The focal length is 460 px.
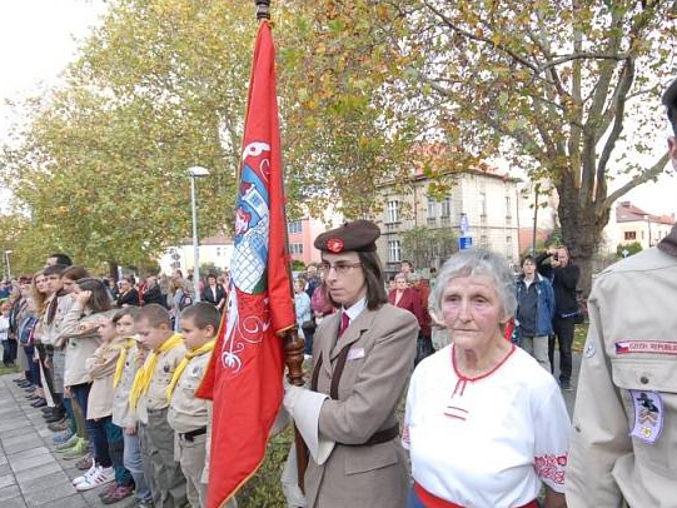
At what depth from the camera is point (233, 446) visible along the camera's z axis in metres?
2.50

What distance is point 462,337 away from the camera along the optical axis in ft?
6.05

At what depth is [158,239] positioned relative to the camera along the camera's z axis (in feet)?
67.1

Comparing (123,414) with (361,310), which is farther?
(123,414)

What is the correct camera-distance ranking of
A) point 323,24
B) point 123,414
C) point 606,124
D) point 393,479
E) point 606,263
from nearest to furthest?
point 393,479
point 123,414
point 323,24
point 606,124
point 606,263

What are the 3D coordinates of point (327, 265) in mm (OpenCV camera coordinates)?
(-52, 70, 2592)

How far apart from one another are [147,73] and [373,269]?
1831cm

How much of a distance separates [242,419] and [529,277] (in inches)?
231

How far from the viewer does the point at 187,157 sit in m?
17.4

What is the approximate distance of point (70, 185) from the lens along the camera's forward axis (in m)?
18.2

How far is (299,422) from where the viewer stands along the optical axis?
7.56 feet

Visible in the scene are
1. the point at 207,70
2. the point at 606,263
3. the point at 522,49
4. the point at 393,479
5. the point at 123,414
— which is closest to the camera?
the point at 393,479

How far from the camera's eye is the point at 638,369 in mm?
1136

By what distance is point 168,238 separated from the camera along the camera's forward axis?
2046 cm

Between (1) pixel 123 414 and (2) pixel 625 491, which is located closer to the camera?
(2) pixel 625 491

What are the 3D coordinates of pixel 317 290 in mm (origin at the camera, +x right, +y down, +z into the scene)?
(-450, 876, 10836)

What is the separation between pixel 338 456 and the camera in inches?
89.0

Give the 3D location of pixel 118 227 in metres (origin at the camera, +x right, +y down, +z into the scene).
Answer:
(-8.45, -1.02, 19.12)

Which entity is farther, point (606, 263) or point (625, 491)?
point (606, 263)

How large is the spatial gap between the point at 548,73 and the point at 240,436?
815 centimetres

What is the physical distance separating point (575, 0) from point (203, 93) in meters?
14.1

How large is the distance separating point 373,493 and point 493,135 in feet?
20.7

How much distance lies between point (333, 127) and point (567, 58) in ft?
21.0
